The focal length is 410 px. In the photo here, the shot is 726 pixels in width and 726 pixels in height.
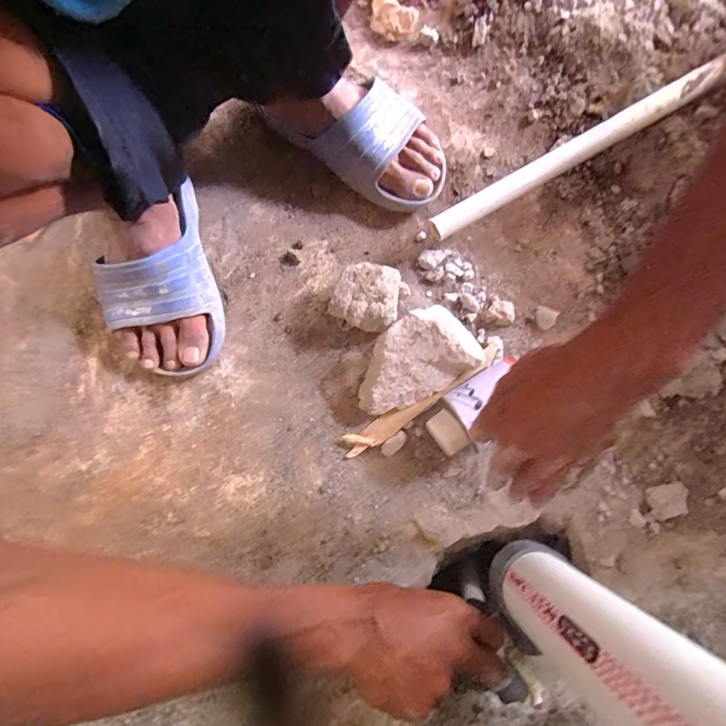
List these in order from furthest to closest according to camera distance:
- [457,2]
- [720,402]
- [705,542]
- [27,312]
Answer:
[457,2] → [27,312] → [720,402] → [705,542]

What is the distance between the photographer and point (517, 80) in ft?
1.70

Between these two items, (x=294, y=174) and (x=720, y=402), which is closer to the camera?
(x=720, y=402)

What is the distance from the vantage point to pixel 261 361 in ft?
1.54

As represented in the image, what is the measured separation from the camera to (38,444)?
0.44m

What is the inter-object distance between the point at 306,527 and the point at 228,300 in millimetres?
268

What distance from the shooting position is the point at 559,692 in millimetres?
307

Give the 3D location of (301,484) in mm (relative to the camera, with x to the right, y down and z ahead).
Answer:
(-64, 128, 438)

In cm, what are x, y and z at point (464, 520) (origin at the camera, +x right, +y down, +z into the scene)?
(10.2, 15.9, 41.8)

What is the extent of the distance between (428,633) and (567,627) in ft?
0.35

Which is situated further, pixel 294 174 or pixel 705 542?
pixel 294 174

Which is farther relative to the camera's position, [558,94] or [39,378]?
[558,94]

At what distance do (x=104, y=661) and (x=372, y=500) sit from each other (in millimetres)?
275

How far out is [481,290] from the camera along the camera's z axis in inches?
18.94

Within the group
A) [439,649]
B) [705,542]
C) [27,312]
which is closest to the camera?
[439,649]

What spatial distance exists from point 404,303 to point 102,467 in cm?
37.3

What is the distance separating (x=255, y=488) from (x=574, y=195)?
1.663ft

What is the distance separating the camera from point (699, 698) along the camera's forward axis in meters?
0.16

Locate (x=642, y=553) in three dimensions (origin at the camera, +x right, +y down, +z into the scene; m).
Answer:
(0.258, 0.176, 0.382)

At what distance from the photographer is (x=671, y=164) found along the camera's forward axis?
0.46 metres

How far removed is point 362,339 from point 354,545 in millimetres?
219

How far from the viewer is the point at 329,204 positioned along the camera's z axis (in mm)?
510

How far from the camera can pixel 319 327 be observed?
477mm
